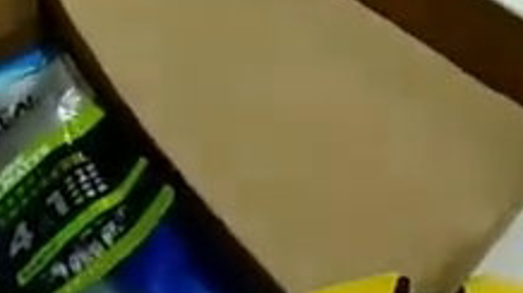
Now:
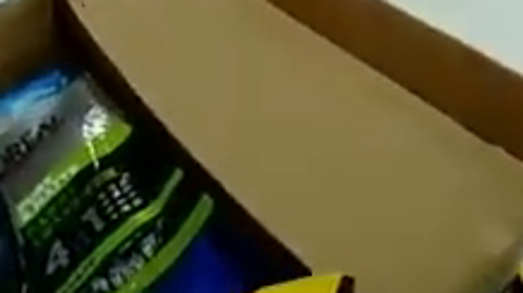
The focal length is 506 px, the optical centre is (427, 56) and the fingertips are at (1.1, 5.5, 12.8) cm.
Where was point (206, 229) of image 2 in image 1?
[166, 220]
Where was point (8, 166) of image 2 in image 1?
out of view
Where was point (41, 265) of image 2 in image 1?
[6, 246]
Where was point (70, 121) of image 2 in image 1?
[46, 101]
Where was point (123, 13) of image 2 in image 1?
out of view
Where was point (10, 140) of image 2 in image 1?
out of view
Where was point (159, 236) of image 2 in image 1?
[120, 224]
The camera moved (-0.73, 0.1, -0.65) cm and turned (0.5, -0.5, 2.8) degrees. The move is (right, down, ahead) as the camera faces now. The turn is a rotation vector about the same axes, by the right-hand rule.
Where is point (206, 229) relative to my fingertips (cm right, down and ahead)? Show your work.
Same point in image 1: (166, 220)
Lens distortion: too large to triangulate
Estimated depth ≈ 15.1 cm
Right of the camera ≈ -7.4 cm
Down from the camera ≈ 5.8 cm
Offset = (right, down, depth) − fingertips = (-7.4, 5.8, 15.1) − (1.1, 5.5, 12.8) = (-8.5, 0.3, 2.3) cm
Between the fingers? no
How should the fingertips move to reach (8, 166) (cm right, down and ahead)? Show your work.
Same point in image 1: out of view, so can't triangulate
Estimated depth ≈ 18.4 cm
Right of the camera ≈ -21.0 cm
Down from the camera ≈ 5.5 cm
Offset = (right, down, depth) − fingertips = (-21.0, 5.5, 18.4) − (1.1, 5.5, 12.8) = (-22.1, 0.0, 5.6) cm
Between the fingers? no
